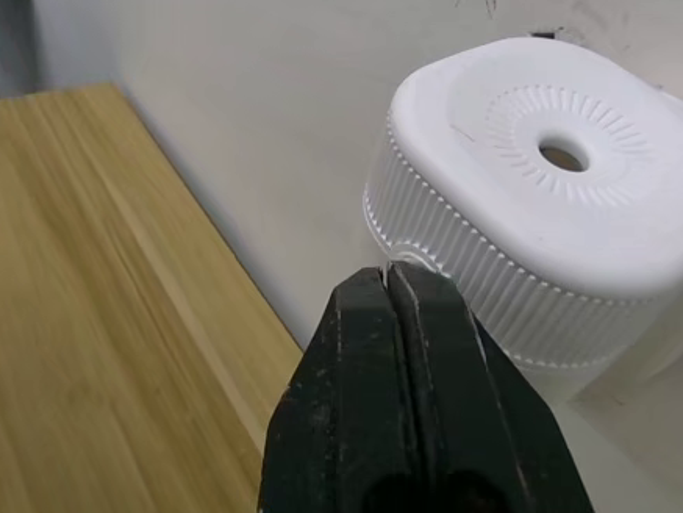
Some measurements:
(1) From where this photo was taken, how far away is pixel [547, 283]? Reply in plain English.
Solution: Looks like 84 mm.
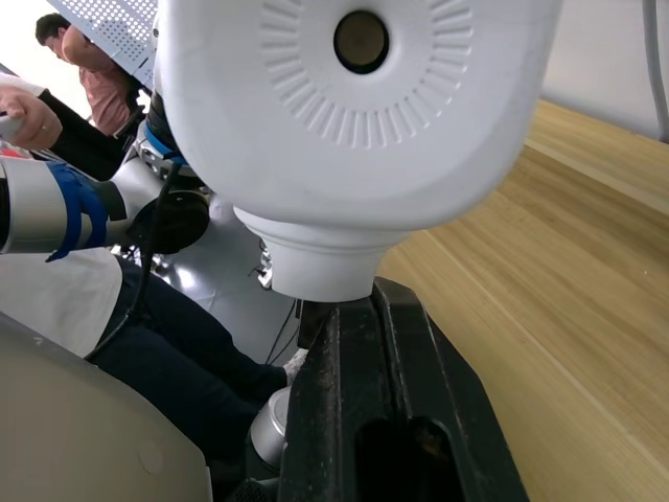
(2) From where this photo was taken, how far away is pixel [352, 119]? Reply in plain English.
Solution: Looks like 61 mm.
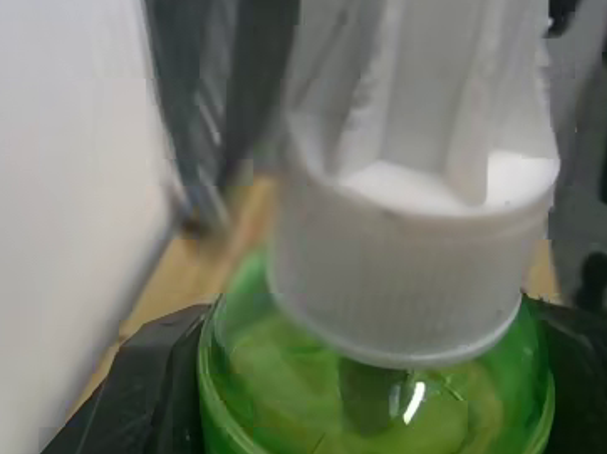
(3) From where this photo was taken, how far away is pixel [290, 173]? Reply in plain English.
Solution: Looks like 61 mm.
